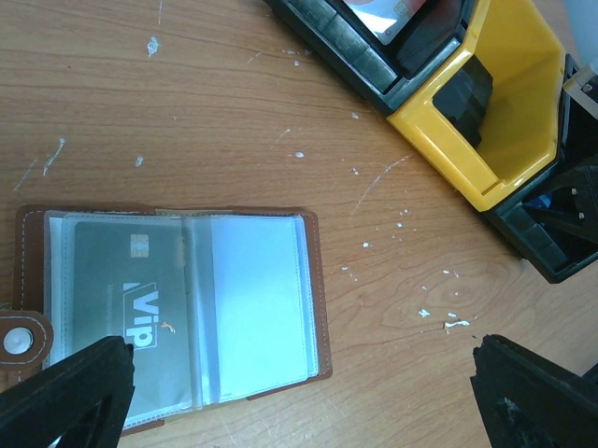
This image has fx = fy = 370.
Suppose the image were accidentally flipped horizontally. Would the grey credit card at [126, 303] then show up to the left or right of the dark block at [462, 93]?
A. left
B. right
B
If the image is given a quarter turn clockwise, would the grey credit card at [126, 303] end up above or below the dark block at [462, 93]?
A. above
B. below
A
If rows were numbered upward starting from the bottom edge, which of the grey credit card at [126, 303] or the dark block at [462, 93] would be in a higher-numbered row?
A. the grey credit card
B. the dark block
B
